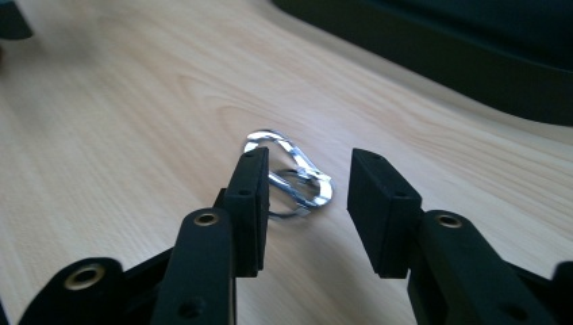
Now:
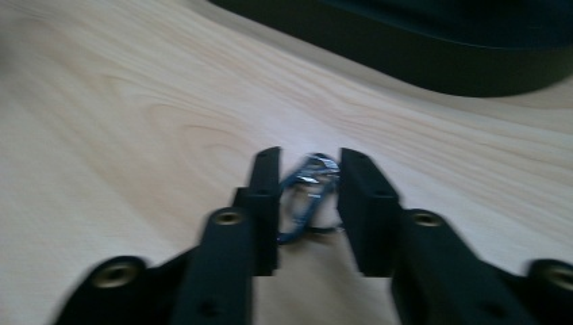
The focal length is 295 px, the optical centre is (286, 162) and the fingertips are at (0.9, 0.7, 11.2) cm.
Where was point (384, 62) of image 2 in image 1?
[464, 83]
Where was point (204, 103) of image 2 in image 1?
[276, 109]
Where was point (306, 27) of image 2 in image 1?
[381, 42]
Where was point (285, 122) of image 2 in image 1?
[357, 135]
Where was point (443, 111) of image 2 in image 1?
[528, 138]
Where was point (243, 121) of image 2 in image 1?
[315, 130]
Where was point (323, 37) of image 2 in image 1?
[399, 53]
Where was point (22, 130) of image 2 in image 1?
[102, 121]
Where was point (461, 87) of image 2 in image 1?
[549, 114]
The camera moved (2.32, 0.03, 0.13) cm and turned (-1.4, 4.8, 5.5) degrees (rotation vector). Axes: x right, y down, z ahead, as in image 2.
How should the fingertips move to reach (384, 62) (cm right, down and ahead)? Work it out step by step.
Match in image 1: (464, 83)
Lens distortion: small
Without the rotation = (464, 83) rotated by (1.4, -4.8, -5.5) degrees = (425, 64)
Disparity in x = 425 - 384 = 41 px
Pixels from centre = 425 - 286 = 139 px
Depth = (focal length * move right - pixels from centre * move ahead) / disparity = (295 * 2.32 - 139 * 0.13) / 41 = (684.4 - 18.07) / 41 = 666.33 / 41 = 16.3 cm
Right of the camera = (x - centre x) * depth / focal length = (384 - 286) * 16.3 / 295 = 5.4 cm
Down from the camera = (y - centre y) * depth / focal length = (62 - 162) * 16.3 / 295 = -5.5 cm
Offset = (right, down, depth) - fingertips = (5.4, -5.5, 16.3) - (0.9, 0.7, 11.2) = (4.5, -6.2, 5.1) cm
Between the fingers? no
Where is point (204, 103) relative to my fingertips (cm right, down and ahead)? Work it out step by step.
Match in image 1: (276, 109)
Lens distortion: small
Without the rotation = (276, 109) rotated by (1.4, -4.8, -5.5) degrees = (246, 104)
Disparity in x = 246 - 204 = 42 px
Pixels from centre = 246 - 286 = -40 px
Depth = (focal length * move right - pixels from centre * move ahead) / disparity = (295 * 2.32 - (-40) * 0.13) / 42 = (684.4 - (-5.2)) / 42 = 689.6 / 42 = 16.4 cm
Right of the camera = (x - centre x) * depth / focal length = (204 - 286) * 16.4 / 295 = -4.6 cm
Down from the camera = (y - centre y) * depth / focal length = (103 - 162) * 16.4 / 295 = -3.3 cm
Offset = (right, down, depth) - fingertips = (-4.6, -3.3, 16.4) - (0.9, 0.7, 11.2) = (-5.5, -4.0, 5.2) cm
Between the fingers? no
